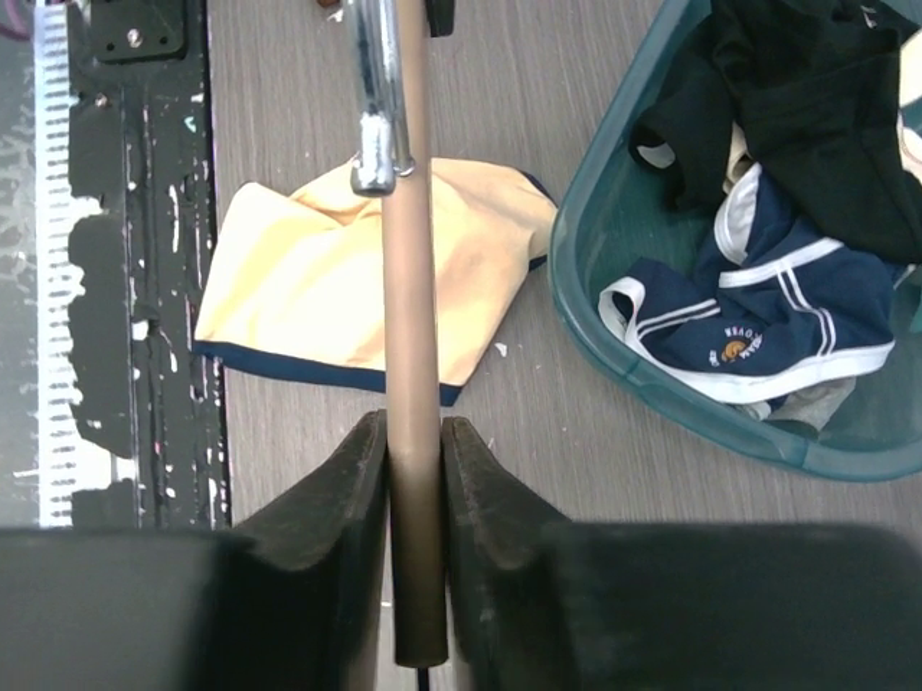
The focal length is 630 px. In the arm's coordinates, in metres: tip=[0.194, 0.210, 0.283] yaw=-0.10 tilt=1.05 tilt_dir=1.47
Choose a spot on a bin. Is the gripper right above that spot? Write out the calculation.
Bin: pixel (911, 413)
Spot straight below the gripper: (413, 428)
Offset right in the picture: about 0.289 m
Offset up in the picture: about 0.020 m
Picture right, in the arm's axes = (cos(yaw), sin(yaw)) = (cos(-0.10), sin(-0.10)) = (0.995, -0.100)
Picture up, in the arm's axes = (-sin(yaw), cos(yaw)) = (0.100, 0.995)
Move = offset right * picture right + offset up * picture up = 0.289 * (0.995, -0.100) + 0.020 * (0.100, 0.995) = (0.290, -0.009) m
Goal = tip + move = (0.194, 0.210) + (0.290, -0.009) = (0.484, 0.201) m
Distance to move = sqrt(0.290^2 + (-0.009)^2) = 0.290 m
Lined up (within 0.02 m)? 0.290 >= 0.02, so no
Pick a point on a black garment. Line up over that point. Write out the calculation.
Black garment: pixel (782, 68)
Spot straight below the gripper: (413, 428)
Offset right in the picture: about 0.207 m
Offset up in the picture: about 0.213 m
Picture right, in the arm's axes = (cos(yaw), sin(yaw)) = (cos(-0.10), sin(-0.10)) = (0.995, -0.100)
Picture up, in the arm's axes = (-sin(yaw), cos(yaw)) = (0.100, 0.995)
Move = offset right * picture right + offset up * picture up = 0.207 * (0.995, -0.100) + 0.213 * (0.100, 0.995) = (0.227, 0.191) m
Goal = tip + move = (0.194, 0.210) + (0.227, 0.191) = (0.421, 0.401) m
Distance to move = sqrt(0.227^2 + 0.191^2) = 0.297 m
Already lined up (within 0.02 m)? 0.297 >= 0.02, so no
